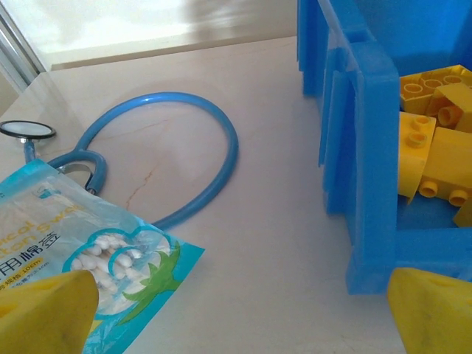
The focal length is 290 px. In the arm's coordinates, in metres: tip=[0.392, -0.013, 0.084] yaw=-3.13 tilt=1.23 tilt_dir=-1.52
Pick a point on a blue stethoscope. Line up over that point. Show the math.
Blue stethoscope: pixel (30, 132)
Where the gripper would land: (257, 346)
Offset right in the image ≈ -0.204 m
Offset up in the image ≈ 0.179 m
Image right, in the arm's axes = (cos(yaw), sin(yaw)) = (cos(-3.13), sin(-3.13)) = (-1.000, -0.012)
Image up, in the arm's axes = (-sin(yaw), cos(yaw)) = (0.012, -1.000)
Move = offset right * image right + offset up * image up = -0.204 * (-1.000, -0.012) + 0.179 * (0.012, -1.000) = (0.206, -0.177) m
Target = tip + move = (0.392, -0.013) + (0.206, -0.177) = (0.598, -0.190) m
Distance to move = sqrt(0.206^2 + (-0.177)^2) = 0.272 m
Lined up before moving (within 0.02 m)? 0.272 >= 0.02, so no
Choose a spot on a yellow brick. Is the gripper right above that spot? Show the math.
Yellow brick: pixel (417, 128)
Where the gripper would land: (257, 346)
Offset right in the image ≈ 0.103 m
Offset up in the image ≈ 0.099 m
Image right, in the arm's axes = (cos(yaw), sin(yaw)) = (cos(-3.13), sin(-3.13)) = (-1.000, -0.012)
Image up, in the arm's axes = (-sin(yaw), cos(yaw)) = (0.012, -1.000)
Move = offset right * image right + offset up * image up = 0.103 * (-1.000, -0.012) + 0.099 * (0.012, -1.000) = (-0.102, -0.100) m
Target = tip + move = (0.392, -0.013) + (-0.102, -0.100) = (0.290, -0.113) m
Distance to move = sqrt((-0.102)^2 + (-0.100)^2) = 0.143 m
Lined up (within 0.02 m)? 0.143 >= 0.02, so no
